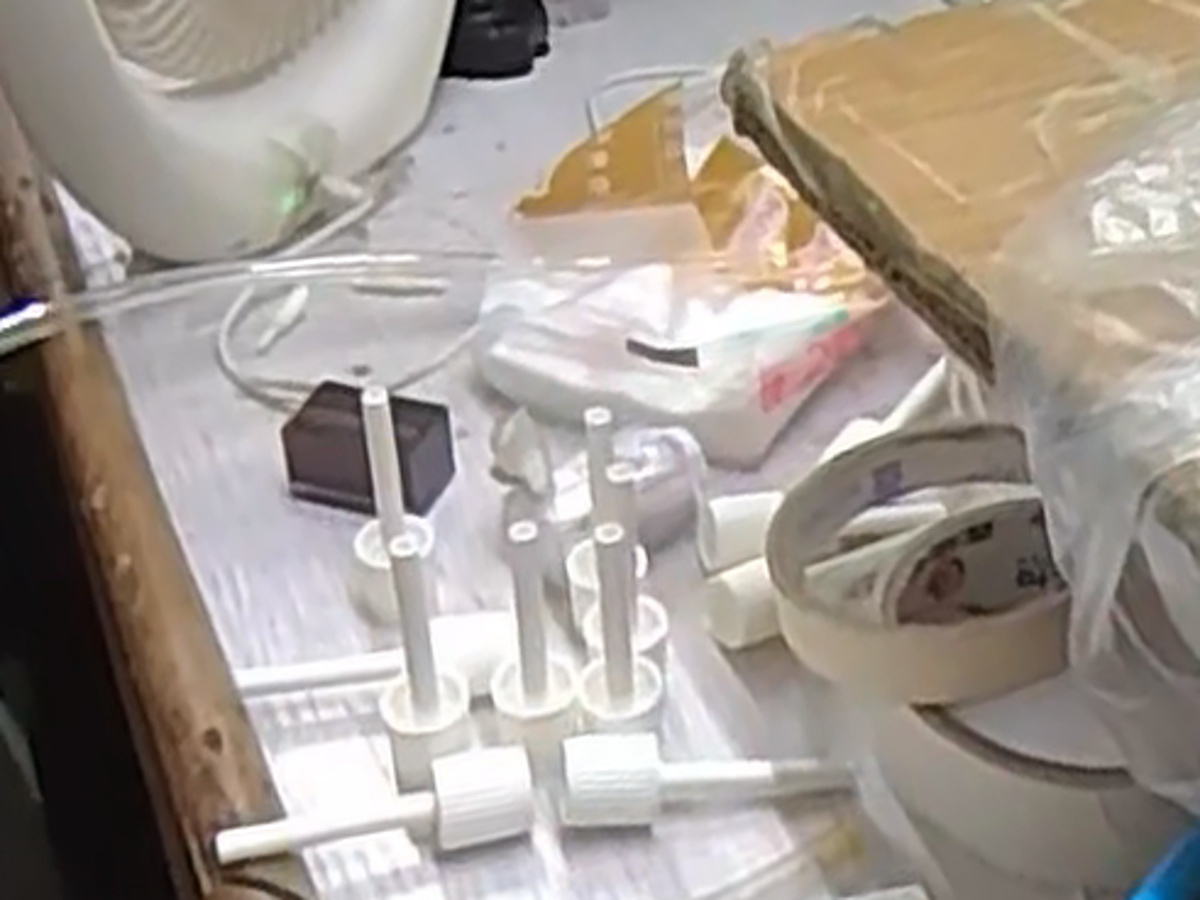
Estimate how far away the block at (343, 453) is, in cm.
48.1
